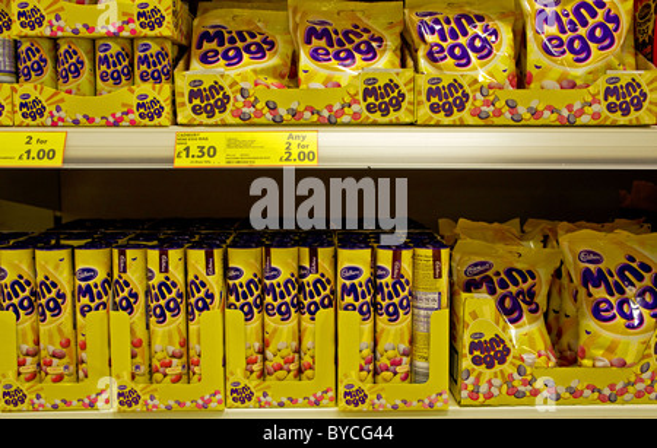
Check whether the cadbury mini eggs tube @ 427,299 measures more than 60 mm from side to side.
=> no
Guess the length of the price sign holder @ 246,149. I need it in mm.
=> 153
How far into the scene is the cadbury mini eggs tube @ 427,299, counting from the camera, in mm?
=> 953
